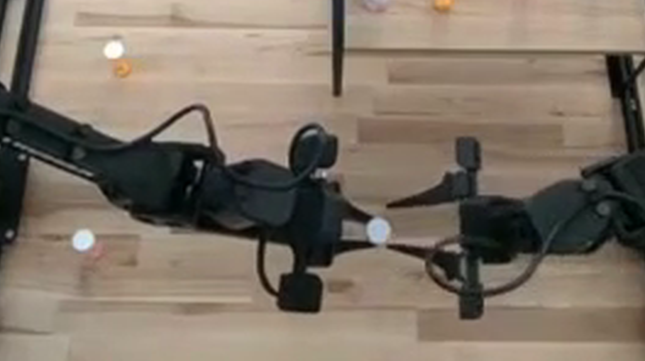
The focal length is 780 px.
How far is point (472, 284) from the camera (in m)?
0.750
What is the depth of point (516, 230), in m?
0.752
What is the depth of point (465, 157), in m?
0.778
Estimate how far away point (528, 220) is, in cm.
75.1
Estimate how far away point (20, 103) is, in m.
0.682
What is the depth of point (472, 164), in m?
0.777
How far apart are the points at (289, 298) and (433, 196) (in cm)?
18.1
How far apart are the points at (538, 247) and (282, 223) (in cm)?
25.1
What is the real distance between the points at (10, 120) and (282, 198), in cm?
24.8
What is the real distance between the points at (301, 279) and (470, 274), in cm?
16.9
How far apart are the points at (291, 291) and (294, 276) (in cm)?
1.5
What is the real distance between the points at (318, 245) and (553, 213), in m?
0.248
